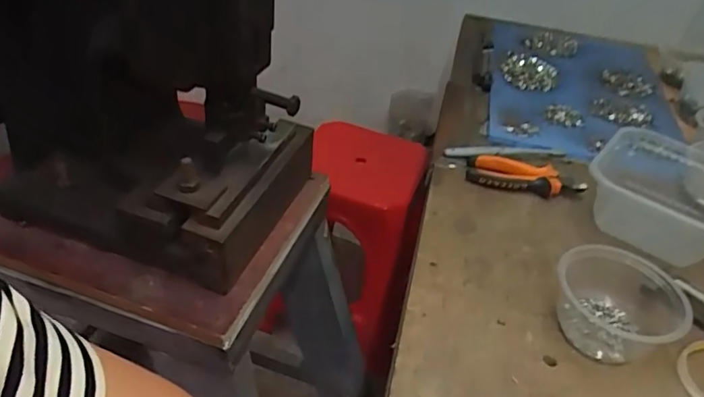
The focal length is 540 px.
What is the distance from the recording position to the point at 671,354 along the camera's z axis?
504 millimetres

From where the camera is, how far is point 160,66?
0.468 m

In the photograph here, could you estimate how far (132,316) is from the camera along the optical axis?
54.9cm

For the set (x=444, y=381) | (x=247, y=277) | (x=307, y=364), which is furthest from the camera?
(x=307, y=364)

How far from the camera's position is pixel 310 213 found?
2.276 ft

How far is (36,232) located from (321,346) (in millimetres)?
538

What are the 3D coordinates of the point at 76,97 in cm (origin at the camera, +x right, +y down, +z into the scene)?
(-28.0, -10.2, 54.7)

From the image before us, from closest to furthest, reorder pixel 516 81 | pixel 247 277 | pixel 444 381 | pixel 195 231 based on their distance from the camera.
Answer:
pixel 444 381 → pixel 195 231 → pixel 247 277 → pixel 516 81

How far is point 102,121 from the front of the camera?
1.811 feet

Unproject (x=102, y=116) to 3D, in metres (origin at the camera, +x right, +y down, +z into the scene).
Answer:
(-0.254, -0.083, 0.548)

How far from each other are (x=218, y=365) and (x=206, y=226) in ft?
0.496

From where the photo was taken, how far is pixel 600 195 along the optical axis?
0.618m

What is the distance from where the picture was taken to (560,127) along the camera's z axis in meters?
0.831

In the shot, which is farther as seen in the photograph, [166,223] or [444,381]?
[166,223]

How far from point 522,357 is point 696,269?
25.5 cm

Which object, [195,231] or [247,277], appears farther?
[247,277]

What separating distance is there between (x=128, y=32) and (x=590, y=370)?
509 millimetres

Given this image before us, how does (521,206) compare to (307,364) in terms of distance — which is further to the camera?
(307,364)

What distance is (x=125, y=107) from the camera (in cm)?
52.7

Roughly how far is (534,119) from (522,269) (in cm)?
31.2

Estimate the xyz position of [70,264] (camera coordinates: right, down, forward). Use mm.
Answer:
(-307, 72, 586)

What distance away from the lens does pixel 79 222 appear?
0.585 m

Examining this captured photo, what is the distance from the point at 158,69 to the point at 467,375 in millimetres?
379
